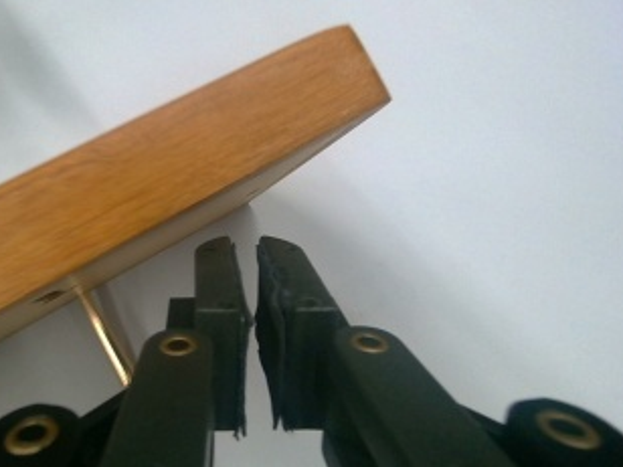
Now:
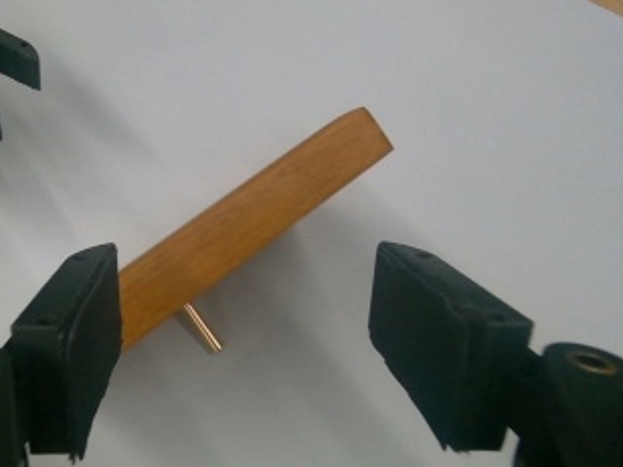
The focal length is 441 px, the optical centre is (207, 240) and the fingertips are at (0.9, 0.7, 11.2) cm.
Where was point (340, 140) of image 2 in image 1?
[301, 70]
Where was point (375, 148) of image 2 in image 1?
[359, 92]
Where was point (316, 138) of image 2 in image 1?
[262, 63]
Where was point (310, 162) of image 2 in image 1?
[245, 99]
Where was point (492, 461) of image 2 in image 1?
out of view
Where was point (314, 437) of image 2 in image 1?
out of view
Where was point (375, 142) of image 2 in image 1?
[360, 82]
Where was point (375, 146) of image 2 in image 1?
[360, 89]
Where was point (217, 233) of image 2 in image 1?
[56, 195]
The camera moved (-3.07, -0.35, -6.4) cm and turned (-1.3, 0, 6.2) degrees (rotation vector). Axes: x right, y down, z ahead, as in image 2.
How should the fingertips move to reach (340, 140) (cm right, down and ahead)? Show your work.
In image 1: (301, 70)
Lens distortion: small
Without the rotation = (301, 70) rotated by (1.3, 0, -6.2) degrees = (282, 49)
Shift in y = 49 - 140 = -91 px
Pixels from centre = 49 - 240 = -191 px
Depth = (focal length × move down - pixels from centre × move ahead) / shift = (441 × (-0.35) - (-191) × (-6.4)) / (-91) = (-154.35 - 1222.4) / (-91) = -1376.75 / (-91) = 15.1 cm
Right of the camera = (x - centre x) × depth / focal length = (340 - 207) × 15.1 / 441 = 4.6 cm
Down from the camera = (y - centre y) × depth / focal length = (140 - 240) × 15.1 / 441 = -3.4 cm
From the fingertips = (right, down, depth) - fingertips = (4.6, -3.4, 15.1) - (0.9, 0.7, 11.2) = (3.7, -4.1, 3.9) cm
If I closed now, would that point be between the fingertips? no
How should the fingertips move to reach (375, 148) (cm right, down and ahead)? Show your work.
In image 1: (359, 92)
Lens distortion: small
Without the rotation = (359, 92) rotated by (1.3, 0, -6.2) degrees = (343, 65)
Shift in y = 65 - 148 = -83 px
Pixels from centre = 65 - 240 = -175 px
Depth = (focal length × move down - pixels from centre × move ahead) / shift = (441 × (-0.35) - (-175) × (-6.4)) / (-83) = (-154.35 - 1120) / (-83) = -1274.35 / (-83) = 15.4 cm
Right of the camera = (x - centre x) × depth / focal length = (375 - 207) × 15.4 / 441 = 5.9 cm
Down from the camera = (y - centre y) × depth / focal length = (148 - 240) × 15.4 / 441 = -3.2 cm
From the fingertips = (right, down, depth) - fingertips = (5.9, -3.2, 15.4) - (0.9, 0.7, 11.2) = (5.0, -3.9, 4.2) cm
If I closed now, would that point be between the fingertips? no
